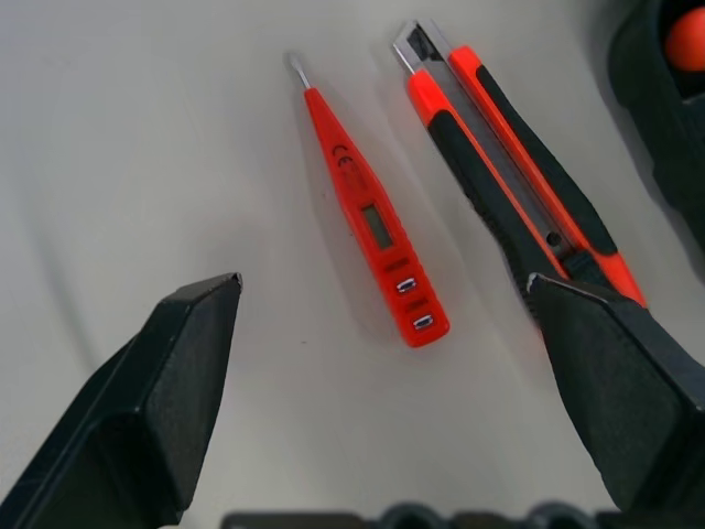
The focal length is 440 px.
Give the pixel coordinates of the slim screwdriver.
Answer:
(370, 227)

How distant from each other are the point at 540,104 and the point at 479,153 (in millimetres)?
38

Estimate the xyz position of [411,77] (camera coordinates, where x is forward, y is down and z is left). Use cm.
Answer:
(16.7, -7.3, -2.3)

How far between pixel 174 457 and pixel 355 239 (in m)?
0.110

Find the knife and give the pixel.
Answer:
(519, 176)

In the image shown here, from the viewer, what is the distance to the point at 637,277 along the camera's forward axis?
6.47 inches

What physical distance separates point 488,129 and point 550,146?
0.026m

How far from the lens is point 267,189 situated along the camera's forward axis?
16.5cm

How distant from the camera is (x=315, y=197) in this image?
0.165 meters

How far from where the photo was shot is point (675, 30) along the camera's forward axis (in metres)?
0.156

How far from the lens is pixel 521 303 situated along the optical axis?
16.3 cm

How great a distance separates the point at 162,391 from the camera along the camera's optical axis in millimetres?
62

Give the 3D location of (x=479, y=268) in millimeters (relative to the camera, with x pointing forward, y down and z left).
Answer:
(164, 1, -49)

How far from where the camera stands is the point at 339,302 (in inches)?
6.35

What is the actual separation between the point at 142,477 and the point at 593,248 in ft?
0.499

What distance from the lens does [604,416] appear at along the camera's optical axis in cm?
7.4

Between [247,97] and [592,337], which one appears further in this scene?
[247,97]

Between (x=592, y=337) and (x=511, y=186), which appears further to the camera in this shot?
(x=511, y=186)

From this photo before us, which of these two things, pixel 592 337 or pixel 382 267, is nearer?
pixel 592 337
